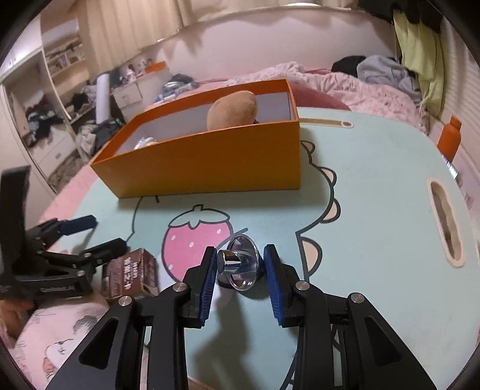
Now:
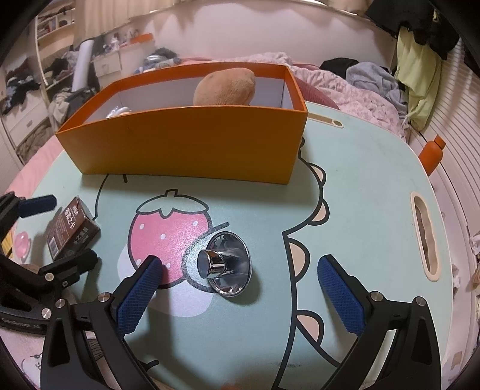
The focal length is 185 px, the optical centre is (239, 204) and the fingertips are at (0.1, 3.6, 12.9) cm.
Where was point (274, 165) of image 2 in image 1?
[283, 173]
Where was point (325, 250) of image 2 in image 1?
[337, 245]
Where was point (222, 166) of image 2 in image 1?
[239, 180]
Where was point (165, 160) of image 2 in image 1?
[189, 181]
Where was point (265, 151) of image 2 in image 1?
[271, 162]
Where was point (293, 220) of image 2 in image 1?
[306, 220]
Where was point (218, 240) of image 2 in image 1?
[236, 243]
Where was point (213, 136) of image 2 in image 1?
[225, 154]
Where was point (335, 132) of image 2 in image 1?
[345, 133]
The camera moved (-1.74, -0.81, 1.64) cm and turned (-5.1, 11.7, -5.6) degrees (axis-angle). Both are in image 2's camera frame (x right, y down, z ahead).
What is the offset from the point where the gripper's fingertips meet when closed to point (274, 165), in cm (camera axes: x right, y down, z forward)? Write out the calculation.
In image 1: (283, 173)
Lens distortion: small
Corrected for the turn = (283, 173) rotated by (5.1, -11.7, 5.6) degrees = (248, 159)
Shift in x = 248 - 274 = -26 px
Pixels from centre = 248 - 239 = 9 px
Depth = (focal length · move right - pixels from centre · move ahead) / shift = (185 · (-1.74) - 9 · 1.64) / (-26) = (-321.9 - 14.76) / (-26) = -336.66 / (-26) = 12.9 cm
Right of the camera = (x - centre x) · depth / focal length = (274 - 239) · 12.9 / 185 = 2.4 cm
Down from the camera = (y - centre y) · depth / focal length = (165 - 204) · 12.9 / 185 = -2.7 cm
Offset = (right, down, depth) - fingertips = (2.4, -2.7, 12.9) - (0.1, 3.6, 12.9) = (2.3, -6.3, 0.0) cm
Would the fingertips close on that exact spot? no
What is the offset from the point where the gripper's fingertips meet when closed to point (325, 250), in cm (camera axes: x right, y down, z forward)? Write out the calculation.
In image 1: (337, 245)
Lens distortion: noticeable, but triangulation still works here
Corrected for the turn = (337, 245) rotated by (5.1, -11.7, 5.6) degrees = (289, 232)
Shift in x = 289 - 325 = -36 px
Pixels from centre = 289 - 239 = 50 px
Depth = (focal length · move right - pixels from centre · move ahead) / shift = (185 · (-1.74) - 50 · 1.64) / (-36) = (-321.9 - 82) / (-36) = -403.9 / (-36) = 11.2 cm
Right of the camera ≈ 5.7 cm
Down from the camera ≈ 3.1 cm
Offset = (right, down, depth) - fingertips = (5.7, 3.1, 11.2) - (0.1, 3.6, 12.9) = (5.6, -0.5, -1.7) cm
Would the fingertips close on that exact spot? no
